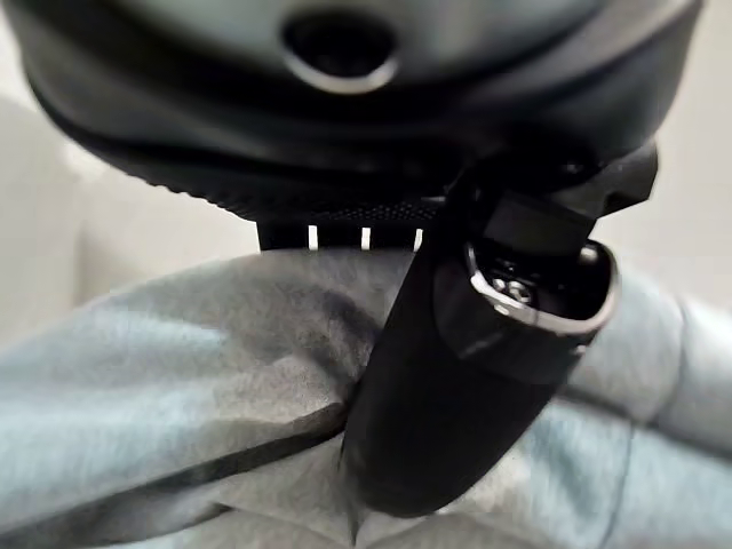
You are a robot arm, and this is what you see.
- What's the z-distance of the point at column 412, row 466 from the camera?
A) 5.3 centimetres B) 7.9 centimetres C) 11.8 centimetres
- B) 7.9 centimetres
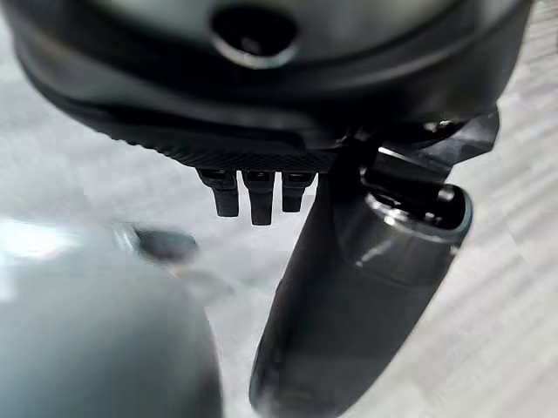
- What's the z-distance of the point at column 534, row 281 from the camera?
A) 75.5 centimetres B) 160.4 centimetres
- A) 75.5 centimetres
